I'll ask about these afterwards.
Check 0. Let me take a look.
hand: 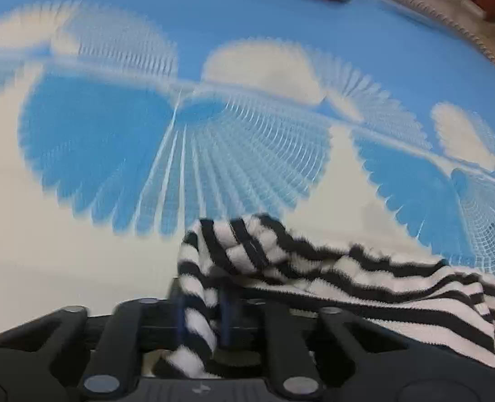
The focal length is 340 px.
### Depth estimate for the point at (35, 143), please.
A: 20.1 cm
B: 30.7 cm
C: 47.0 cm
A

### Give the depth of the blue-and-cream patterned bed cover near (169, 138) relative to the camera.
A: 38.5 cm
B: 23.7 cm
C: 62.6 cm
B

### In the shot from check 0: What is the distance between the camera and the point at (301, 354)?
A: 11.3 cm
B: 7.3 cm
B

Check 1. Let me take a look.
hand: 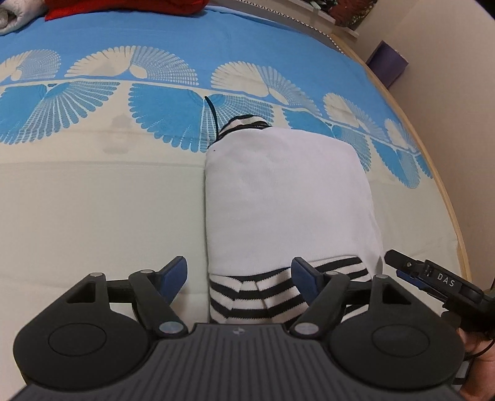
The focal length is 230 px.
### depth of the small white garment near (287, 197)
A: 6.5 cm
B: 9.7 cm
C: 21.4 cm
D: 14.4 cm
C

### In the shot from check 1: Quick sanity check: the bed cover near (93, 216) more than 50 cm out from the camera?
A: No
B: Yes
A

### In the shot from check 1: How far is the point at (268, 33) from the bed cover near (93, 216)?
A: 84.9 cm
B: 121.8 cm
A

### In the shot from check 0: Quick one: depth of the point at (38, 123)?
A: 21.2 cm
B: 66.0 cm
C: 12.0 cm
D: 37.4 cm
A

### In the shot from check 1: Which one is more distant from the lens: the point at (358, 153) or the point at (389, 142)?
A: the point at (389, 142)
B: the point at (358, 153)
A

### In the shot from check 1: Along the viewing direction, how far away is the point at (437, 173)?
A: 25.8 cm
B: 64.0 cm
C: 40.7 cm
B

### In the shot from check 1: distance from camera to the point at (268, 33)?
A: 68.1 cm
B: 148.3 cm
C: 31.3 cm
A

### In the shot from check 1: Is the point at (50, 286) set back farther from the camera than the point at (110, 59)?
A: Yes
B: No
B

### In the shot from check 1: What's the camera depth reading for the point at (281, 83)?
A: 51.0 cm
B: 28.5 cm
A

